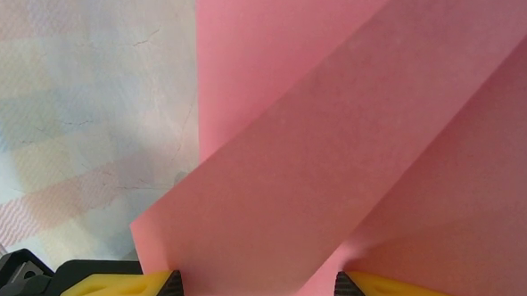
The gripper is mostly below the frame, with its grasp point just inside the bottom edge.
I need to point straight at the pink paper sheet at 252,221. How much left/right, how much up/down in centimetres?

0.2 left, then 2.4 up

